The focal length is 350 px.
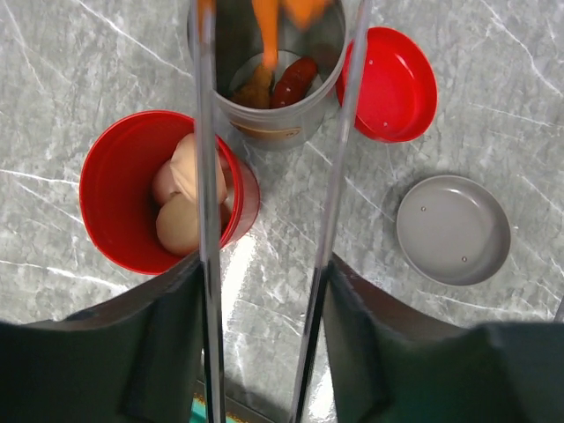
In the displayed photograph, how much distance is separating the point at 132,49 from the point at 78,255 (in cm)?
23.1

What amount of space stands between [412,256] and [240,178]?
8.40 inches

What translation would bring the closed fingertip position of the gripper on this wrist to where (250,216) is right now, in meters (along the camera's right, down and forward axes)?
(-0.021, -0.015, 0.162)

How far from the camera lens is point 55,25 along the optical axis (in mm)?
371

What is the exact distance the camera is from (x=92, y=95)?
0.372 meters

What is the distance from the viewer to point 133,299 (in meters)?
0.088

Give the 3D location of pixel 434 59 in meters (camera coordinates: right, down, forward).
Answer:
(0.163, -0.163, 0.362)

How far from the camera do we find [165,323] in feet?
0.297

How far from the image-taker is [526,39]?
0.359 metres

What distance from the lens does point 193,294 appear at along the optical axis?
4.63 inches

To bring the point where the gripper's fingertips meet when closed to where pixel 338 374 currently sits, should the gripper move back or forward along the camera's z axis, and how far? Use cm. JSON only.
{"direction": "back", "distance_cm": 4.2}

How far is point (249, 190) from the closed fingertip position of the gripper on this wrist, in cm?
13.4

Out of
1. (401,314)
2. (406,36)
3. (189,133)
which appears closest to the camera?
(401,314)

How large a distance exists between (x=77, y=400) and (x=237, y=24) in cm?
29.9

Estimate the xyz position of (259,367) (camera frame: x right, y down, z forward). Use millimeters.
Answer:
(-23, 168, 374)

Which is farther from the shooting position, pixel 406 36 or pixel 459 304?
pixel 459 304

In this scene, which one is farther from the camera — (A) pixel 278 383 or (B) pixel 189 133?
(A) pixel 278 383

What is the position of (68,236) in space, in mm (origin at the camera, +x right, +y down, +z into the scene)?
(-234, 25, 376)

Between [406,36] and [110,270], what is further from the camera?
[110,270]

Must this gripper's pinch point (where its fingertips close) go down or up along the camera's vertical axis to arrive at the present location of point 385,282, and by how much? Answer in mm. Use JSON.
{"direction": "down", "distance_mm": 56}

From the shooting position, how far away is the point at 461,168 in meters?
0.364

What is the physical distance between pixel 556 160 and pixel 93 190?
0.440 m

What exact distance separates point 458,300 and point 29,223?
47.6 cm

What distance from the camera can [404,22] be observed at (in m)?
0.362

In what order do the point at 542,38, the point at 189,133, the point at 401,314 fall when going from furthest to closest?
the point at 542,38
the point at 189,133
the point at 401,314

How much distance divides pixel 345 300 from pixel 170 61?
357mm

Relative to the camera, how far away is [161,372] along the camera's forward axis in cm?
8.9
